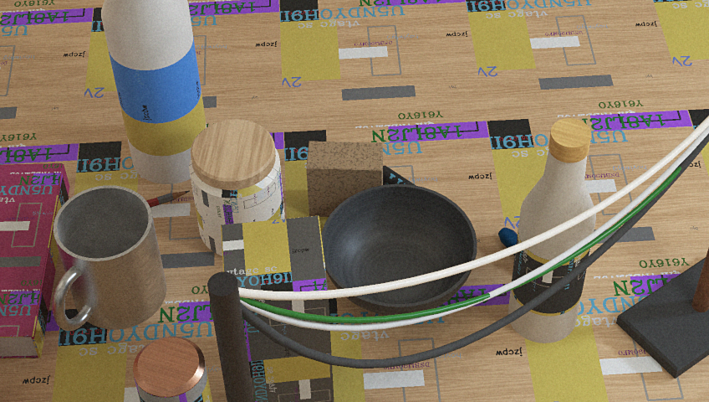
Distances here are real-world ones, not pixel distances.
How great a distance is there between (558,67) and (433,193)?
258 millimetres

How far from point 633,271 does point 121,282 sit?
0.453 metres

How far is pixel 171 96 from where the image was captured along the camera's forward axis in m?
1.169

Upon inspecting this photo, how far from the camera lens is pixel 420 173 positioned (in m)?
1.256

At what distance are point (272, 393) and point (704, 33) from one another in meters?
0.654

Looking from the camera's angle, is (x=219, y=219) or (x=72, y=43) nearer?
(x=219, y=219)

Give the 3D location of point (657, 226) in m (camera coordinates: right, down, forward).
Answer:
(0.280, 0.024, 1.208)

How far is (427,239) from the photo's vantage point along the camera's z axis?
46.83 inches

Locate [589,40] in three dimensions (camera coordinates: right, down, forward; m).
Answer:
(0.248, -0.168, 1.374)

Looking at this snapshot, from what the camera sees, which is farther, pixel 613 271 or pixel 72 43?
pixel 72 43

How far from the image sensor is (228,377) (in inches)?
28.52

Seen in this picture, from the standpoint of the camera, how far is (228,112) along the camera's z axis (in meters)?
1.313

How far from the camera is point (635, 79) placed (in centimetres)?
133.4

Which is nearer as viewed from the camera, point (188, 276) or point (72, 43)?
point (188, 276)

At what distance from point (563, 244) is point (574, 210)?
31mm

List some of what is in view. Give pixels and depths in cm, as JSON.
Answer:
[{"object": "mug", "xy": [111, 280], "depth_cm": 109.0}, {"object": "bottle", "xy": [543, 214], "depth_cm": 101.5}]

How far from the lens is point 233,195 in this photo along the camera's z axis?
1.120m

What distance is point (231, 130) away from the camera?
45.08 inches
